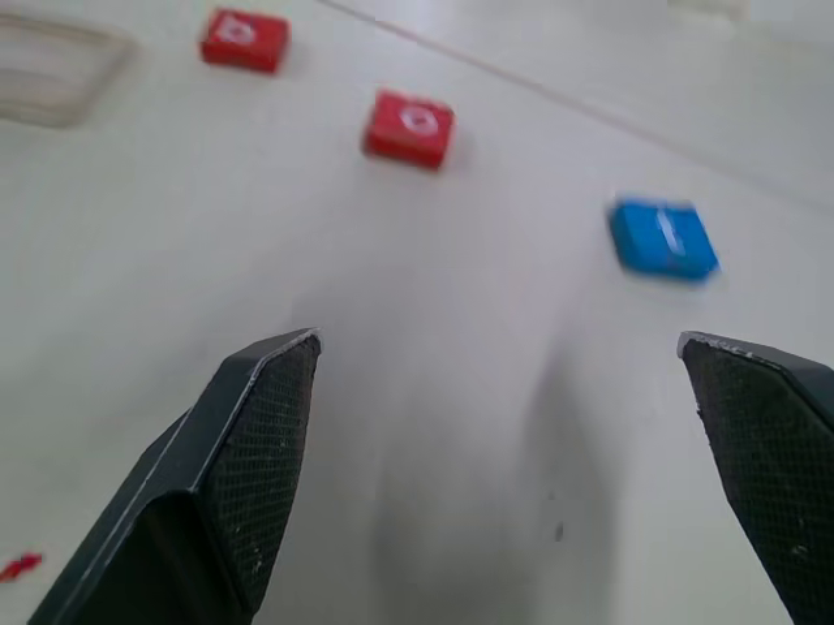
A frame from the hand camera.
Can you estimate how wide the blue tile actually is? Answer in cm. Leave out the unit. 3.5
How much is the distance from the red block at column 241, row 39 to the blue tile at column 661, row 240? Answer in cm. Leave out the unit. 17.7
